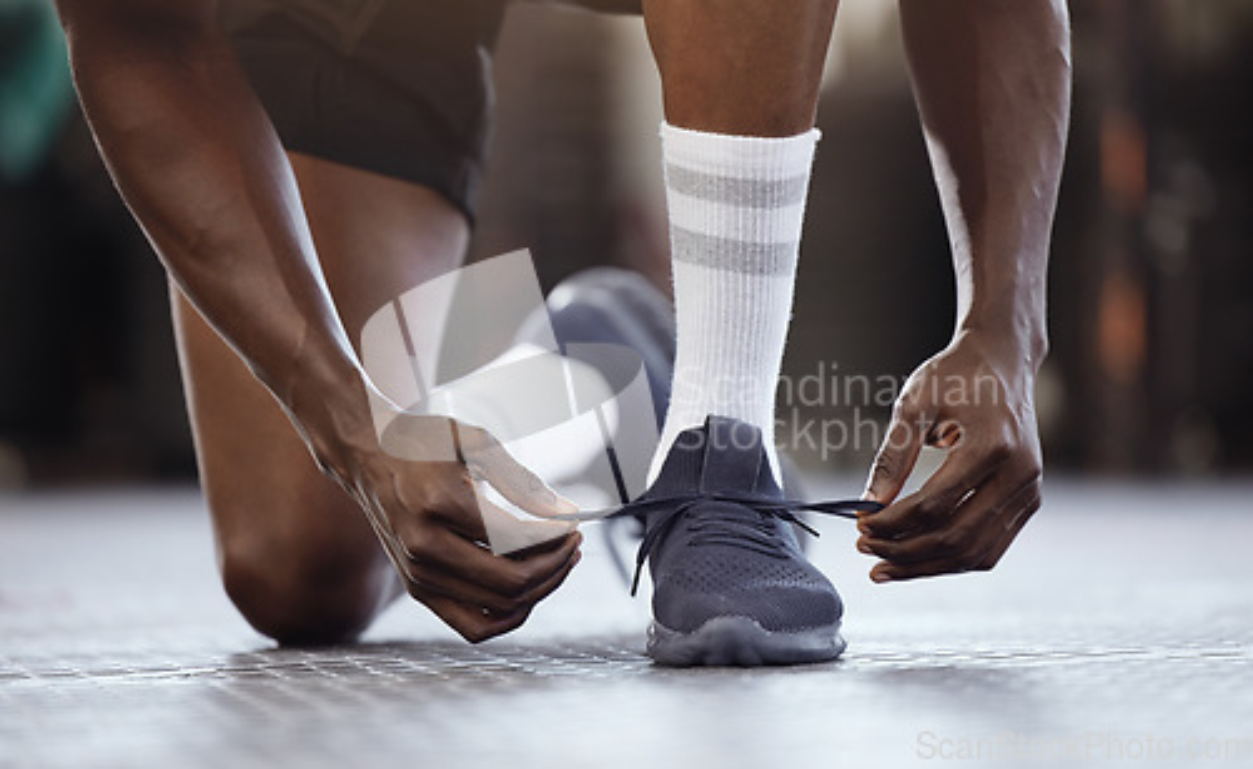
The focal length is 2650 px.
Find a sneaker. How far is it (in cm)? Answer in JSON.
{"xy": [733, 557], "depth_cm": 144.2}
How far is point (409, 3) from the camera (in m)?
1.952
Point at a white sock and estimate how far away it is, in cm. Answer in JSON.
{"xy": [733, 271], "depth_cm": 151.8}
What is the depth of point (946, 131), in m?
1.646
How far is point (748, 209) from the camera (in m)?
1.509
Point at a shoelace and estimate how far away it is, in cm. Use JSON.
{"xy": [733, 524], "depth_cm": 146.5}
